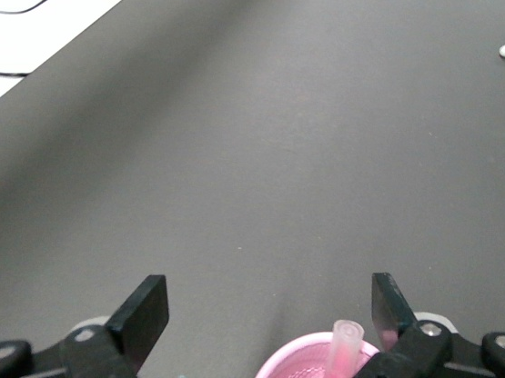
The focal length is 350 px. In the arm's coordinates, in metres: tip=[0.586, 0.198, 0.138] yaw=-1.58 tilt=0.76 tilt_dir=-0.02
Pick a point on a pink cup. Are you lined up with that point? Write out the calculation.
Pink cup: at (301, 359)
Where the gripper would land, going straight down: (280, 353)
Error right in the image ~ 0.015 m
Error up in the image ~ -0.008 m
Image right, in the arm's axes = (cos(yaw), sin(yaw)) = (cos(-1.58), sin(-1.58)) = (-0.009, -1.000)
Image up, in the arm's axes = (-sin(yaw), cos(yaw)) = (1.000, -0.009)
Move = error right * image right + error up * image up = 0.015 * (-0.009, -1.000) + (-0.008) * (1.000, -0.009) = (-0.008, -0.015) m
Target = tip + move = (0.586, 0.198) + (-0.008, -0.015) = (0.578, 0.183) m
Distance to move = sqrt((-0.008)**2 + (-0.015)**2) = 0.017 m
Lined up (within 0.02 m)? 0.017 < 0.02, so yes
